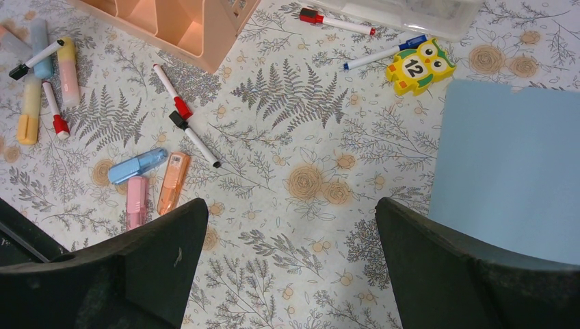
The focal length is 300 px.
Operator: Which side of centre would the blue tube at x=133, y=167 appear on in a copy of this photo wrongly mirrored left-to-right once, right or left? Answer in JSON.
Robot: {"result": "right"}
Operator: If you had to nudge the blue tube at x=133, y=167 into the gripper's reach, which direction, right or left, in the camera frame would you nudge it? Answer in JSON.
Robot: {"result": "right"}
